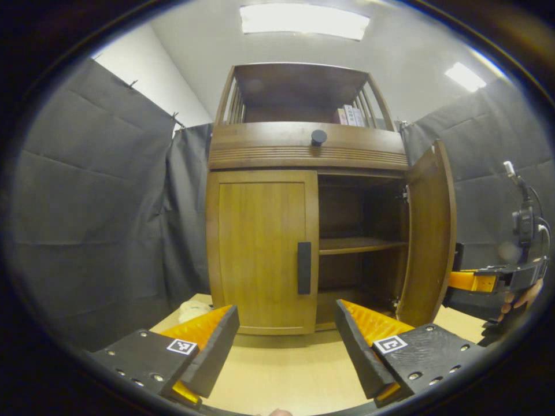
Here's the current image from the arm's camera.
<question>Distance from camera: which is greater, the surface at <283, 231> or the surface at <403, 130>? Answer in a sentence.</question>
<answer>That would be the surface at <403, 130>.</answer>
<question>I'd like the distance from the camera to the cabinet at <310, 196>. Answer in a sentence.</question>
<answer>The camera is 10.7cm from the cabinet at <310, 196>.</answer>
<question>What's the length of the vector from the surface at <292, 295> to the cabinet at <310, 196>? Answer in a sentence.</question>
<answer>I get 6.9cm.</answer>
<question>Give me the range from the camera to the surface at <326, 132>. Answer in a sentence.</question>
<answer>Its depth is about 11.3cm.</answer>
